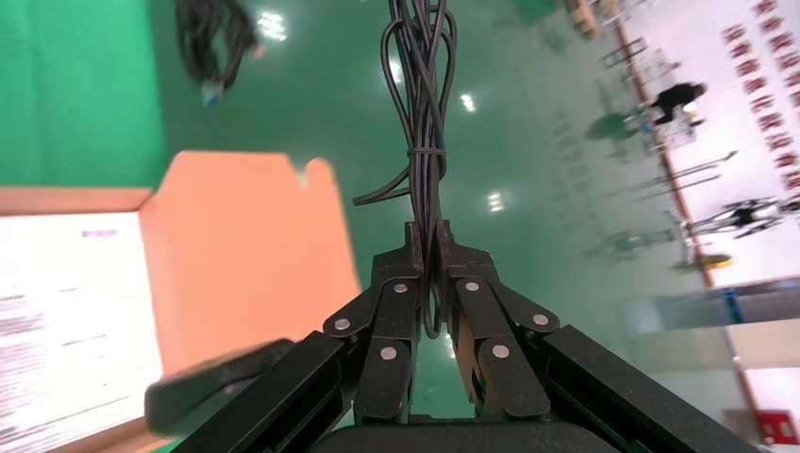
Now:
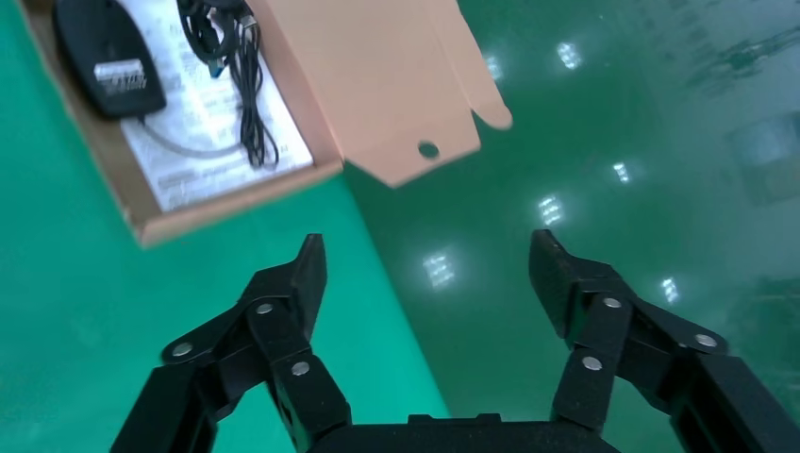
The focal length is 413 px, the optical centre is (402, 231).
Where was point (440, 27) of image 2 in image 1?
[323, 280]
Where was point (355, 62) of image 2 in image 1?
[226, 320]
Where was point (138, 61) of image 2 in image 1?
out of view
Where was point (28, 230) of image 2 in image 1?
out of view
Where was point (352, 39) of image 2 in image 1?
[230, 296]
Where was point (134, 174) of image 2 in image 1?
out of view
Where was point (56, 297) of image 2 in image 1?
out of view
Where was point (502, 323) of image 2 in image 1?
out of view
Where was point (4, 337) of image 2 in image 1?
out of view
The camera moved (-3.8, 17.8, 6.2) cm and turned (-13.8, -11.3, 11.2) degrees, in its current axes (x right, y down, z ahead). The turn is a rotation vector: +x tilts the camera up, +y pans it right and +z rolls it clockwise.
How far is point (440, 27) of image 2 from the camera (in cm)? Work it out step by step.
In image 1: (323, 280)
Lens distortion: small
Without the rotation = (323, 280) rotated by (13.8, 11.3, -11.2) degrees = (406, 187)
Shift in y = 187 − 27 = 160 px
Pixels from centre = 187 − 231 = -44 px
Depth = (focal length × move down − pixels from centre × move ahead) ÷ shift = (413 × 17.8 − (-44) × 6.2) ÷ 160 = (7351.4 − (-272.8)) ÷ 160 = 7624.2 ÷ 160 = 47.7 cm
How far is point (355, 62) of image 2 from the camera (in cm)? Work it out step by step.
In image 1: (226, 320)
Lens distortion: small
Without the rotation = (226, 320) rotated by (13.8, 11.3, -11.2) degrees = (328, 239)
Shift in y = 239 − 62 = 177 px
Pixels from centre = 239 − 231 = 8 px
Depth = (focal length × move down − pixels from centre × move ahead) ÷ shift = (413 × 17.8 − 8 × 6.2) ÷ 177 = (7351.4 − 49.6) ÷ 177 = 7301.8 ÷ 177 = 41.3 cm
